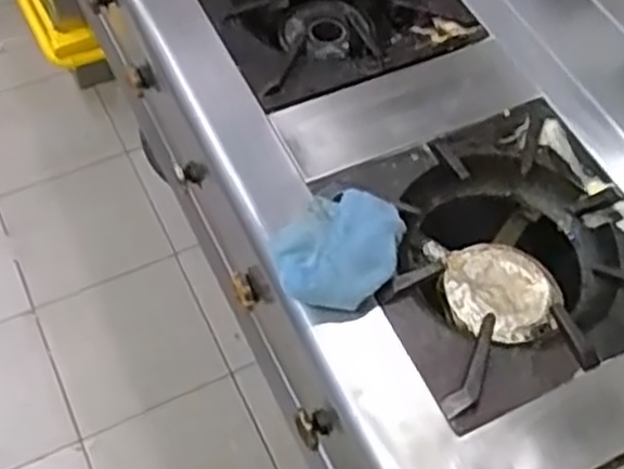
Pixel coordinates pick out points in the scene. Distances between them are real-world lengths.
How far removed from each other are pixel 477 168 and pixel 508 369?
9.42 inches

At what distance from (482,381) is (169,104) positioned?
24.13 inches

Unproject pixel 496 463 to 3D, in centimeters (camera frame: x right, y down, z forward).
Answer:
(15.8, 19.5, 67.7)

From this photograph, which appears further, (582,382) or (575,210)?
(575,210)

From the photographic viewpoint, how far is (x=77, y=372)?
1.57m

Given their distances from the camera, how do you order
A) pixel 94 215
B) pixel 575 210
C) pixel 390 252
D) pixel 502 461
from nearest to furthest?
pixel 502 461 → pixel 390 252 → pixel 575 210 → pixel 94 215

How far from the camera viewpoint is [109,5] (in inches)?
47.70

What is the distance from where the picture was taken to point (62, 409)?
5.040 feet

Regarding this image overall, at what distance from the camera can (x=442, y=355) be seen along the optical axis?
74.0 cm

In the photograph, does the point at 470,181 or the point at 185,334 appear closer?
the point at 470,181

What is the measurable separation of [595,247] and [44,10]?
151.3cm

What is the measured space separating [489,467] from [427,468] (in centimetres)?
5.2

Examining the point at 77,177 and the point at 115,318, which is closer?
the point at 115,318

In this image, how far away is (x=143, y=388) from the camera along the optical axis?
1.56 meters

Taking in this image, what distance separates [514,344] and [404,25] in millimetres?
441

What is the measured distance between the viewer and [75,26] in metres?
1.84

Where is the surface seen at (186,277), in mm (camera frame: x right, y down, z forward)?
(-258, 90, 1672)

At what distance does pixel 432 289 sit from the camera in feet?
2.92

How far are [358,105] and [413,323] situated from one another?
0.925 ft

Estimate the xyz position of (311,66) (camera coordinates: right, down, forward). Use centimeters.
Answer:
(0.0, -19.6, 94.0)

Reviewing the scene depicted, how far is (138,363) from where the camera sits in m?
1.58

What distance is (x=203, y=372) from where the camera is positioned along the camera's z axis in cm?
156.8

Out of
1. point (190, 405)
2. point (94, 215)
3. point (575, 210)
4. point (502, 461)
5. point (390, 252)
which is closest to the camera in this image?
point (502, 461)
